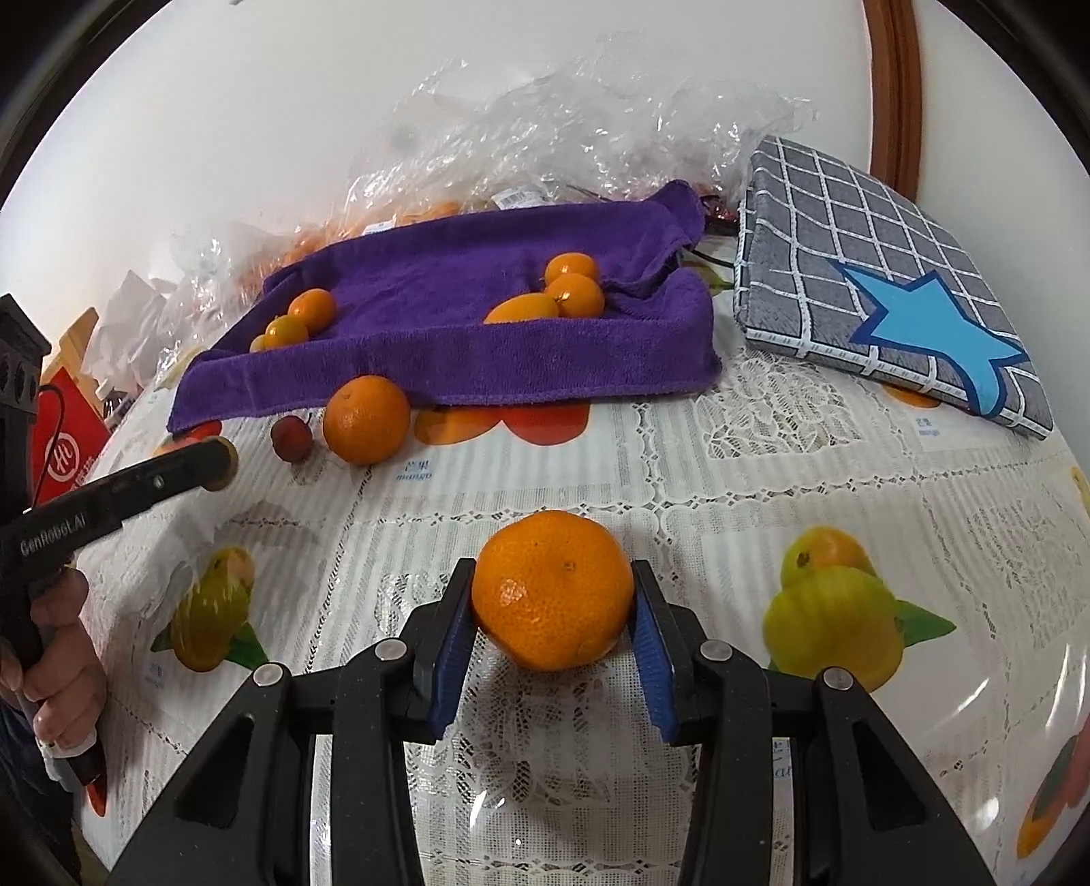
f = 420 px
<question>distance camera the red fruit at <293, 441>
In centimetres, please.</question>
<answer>Roughly 18.0 cm.</answer>
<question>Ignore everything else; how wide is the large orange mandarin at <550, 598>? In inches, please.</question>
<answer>Roughly 1.6 in.</answer>
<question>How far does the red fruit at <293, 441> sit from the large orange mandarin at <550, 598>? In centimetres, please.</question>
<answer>Roughly 16.0 cm.</answer>
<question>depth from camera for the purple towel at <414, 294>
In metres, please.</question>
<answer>Roughly 0.287 m.</answer>
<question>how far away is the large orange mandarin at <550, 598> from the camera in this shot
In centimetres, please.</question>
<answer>Roughly 9.6 cm.</answer>
